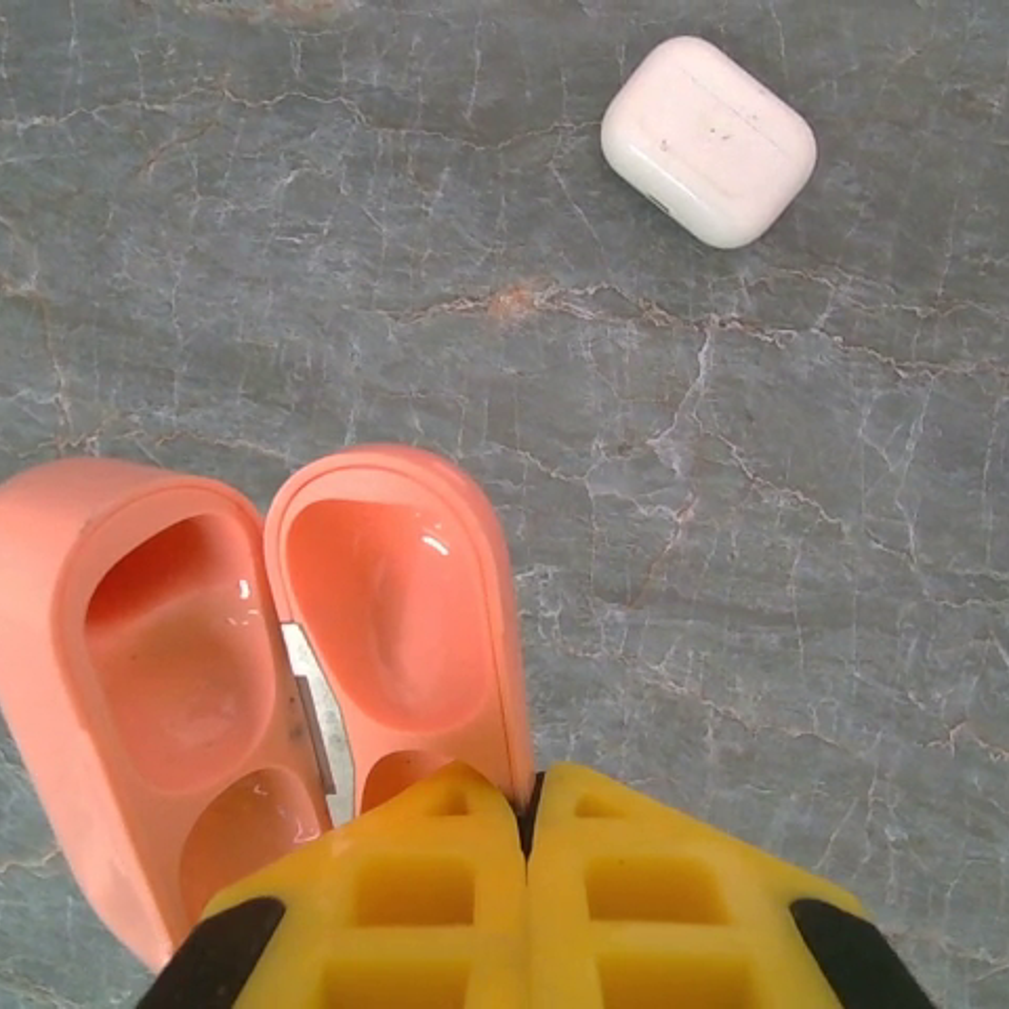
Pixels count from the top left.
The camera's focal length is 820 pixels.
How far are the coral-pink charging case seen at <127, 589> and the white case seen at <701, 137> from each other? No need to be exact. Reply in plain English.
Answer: Looks like 21 centimetres.
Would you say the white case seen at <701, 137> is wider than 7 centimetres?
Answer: No.
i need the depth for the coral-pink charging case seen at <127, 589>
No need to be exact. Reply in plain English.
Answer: Approximately 8 centimetres.
